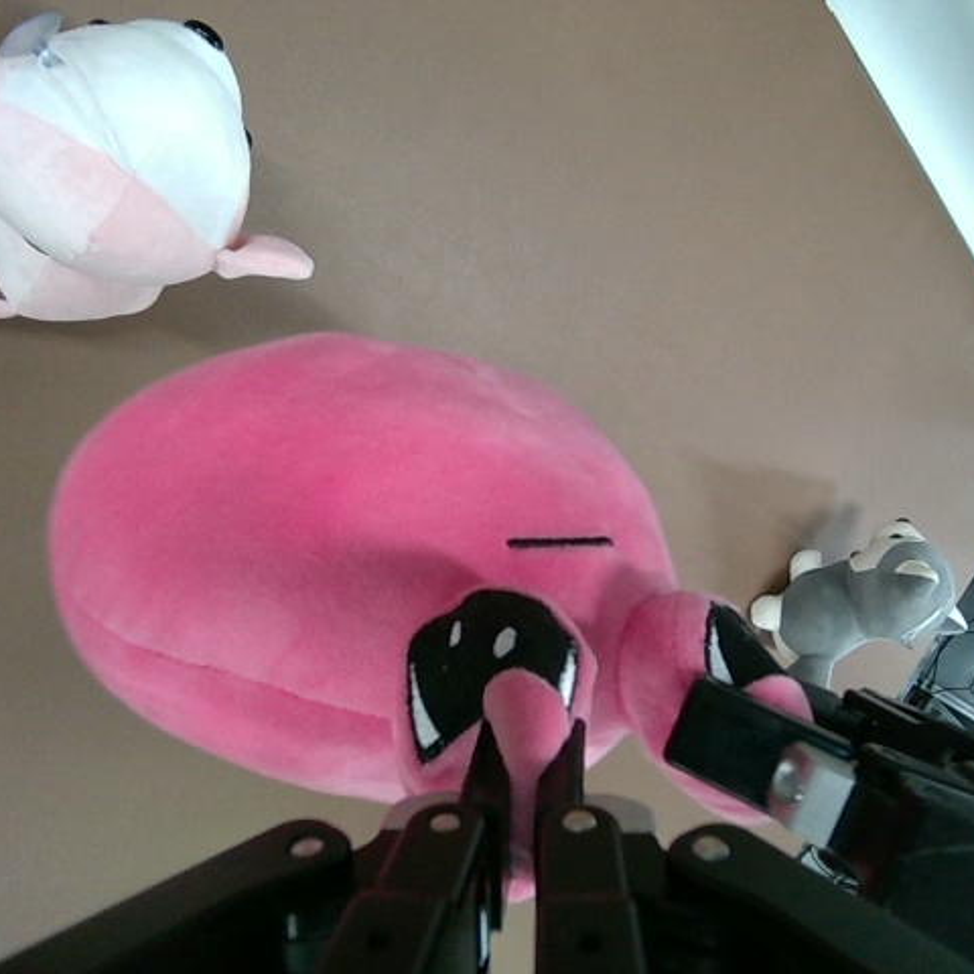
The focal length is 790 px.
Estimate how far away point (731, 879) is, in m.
0.103
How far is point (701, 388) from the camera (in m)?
0.713
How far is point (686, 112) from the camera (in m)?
0.605
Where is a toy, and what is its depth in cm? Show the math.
Pixel: (891, 589)
Endpoints: (772, 635), (947, 564)
Size in the image = √((947 − 772)² + (635 − 564)²) = 189 px
Real size ≈ 19.4 cm
Depth = focal length × real size ÷ size in the image = 790 × 19.4 ÷ 189 = 81.1 cm
